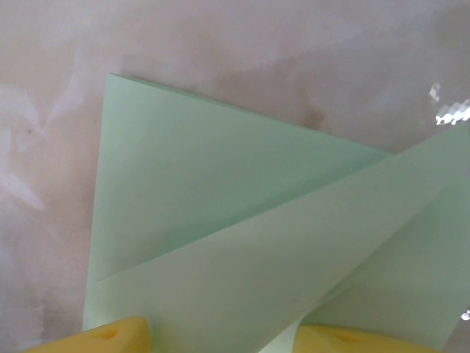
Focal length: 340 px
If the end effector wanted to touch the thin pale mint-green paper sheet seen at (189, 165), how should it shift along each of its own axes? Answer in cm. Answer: Left: 1.0cm, up: 4.4cm and forward: 1.2cm.
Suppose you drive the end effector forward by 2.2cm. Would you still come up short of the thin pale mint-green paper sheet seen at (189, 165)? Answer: Nope.
